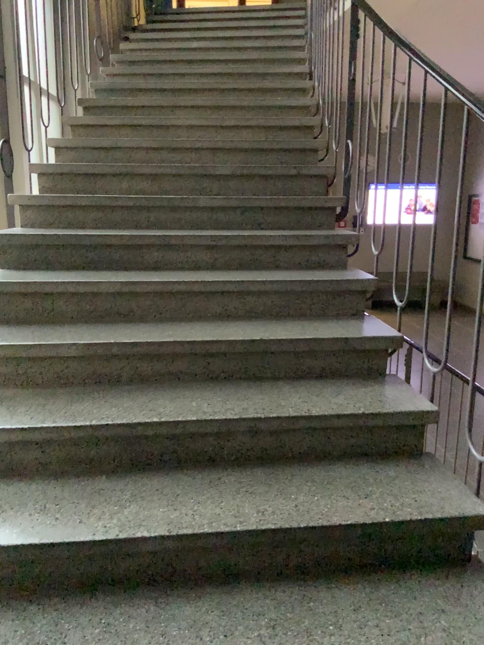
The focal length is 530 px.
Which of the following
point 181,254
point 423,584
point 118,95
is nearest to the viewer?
point 423,584

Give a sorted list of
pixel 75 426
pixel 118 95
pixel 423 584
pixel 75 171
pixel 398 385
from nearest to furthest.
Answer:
1. pixel 423 584
2. pixel 75 426
3. pixel 398 385
4. pixel 75 171
5. pixel 118 95

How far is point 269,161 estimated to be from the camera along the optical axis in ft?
9.80

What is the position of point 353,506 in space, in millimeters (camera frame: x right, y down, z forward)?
(287, 490, 1371)

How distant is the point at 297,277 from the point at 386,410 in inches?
29.6

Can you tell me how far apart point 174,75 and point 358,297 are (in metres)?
2.85

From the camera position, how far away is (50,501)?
1395 millimetres

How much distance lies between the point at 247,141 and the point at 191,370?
5.95 feet

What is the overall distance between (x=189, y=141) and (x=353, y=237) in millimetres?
1317

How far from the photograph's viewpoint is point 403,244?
200cm

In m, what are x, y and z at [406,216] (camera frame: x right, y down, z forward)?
(0.60, -0.36, 1.96)

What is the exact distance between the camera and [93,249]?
2.37 metres

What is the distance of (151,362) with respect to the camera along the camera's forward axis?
1.85 m

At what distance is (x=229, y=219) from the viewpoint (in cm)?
258

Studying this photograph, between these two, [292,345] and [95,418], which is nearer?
[95,418]

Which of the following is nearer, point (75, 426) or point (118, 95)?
point (75, 426)

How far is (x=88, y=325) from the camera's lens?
193cm

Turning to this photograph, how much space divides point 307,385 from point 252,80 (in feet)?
9.62

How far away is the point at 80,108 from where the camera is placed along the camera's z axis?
3545mm

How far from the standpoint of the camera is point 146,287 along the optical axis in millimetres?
2109

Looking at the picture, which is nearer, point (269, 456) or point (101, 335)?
point (269, 456)

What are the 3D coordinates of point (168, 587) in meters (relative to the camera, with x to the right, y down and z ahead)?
(-0.18, 0.67, 1.31)

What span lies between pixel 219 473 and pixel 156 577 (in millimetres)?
326
